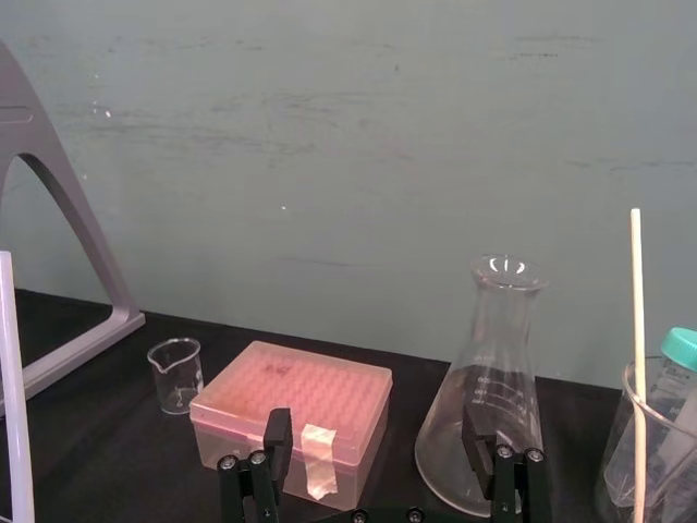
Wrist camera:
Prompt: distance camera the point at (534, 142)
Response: 553 millimeters

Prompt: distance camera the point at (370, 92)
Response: 587 millimeters

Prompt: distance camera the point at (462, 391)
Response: 248 millimeters

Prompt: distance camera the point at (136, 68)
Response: 670 millimeters

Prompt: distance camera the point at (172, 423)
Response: 335 millimeters

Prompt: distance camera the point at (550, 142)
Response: 548 millimeters

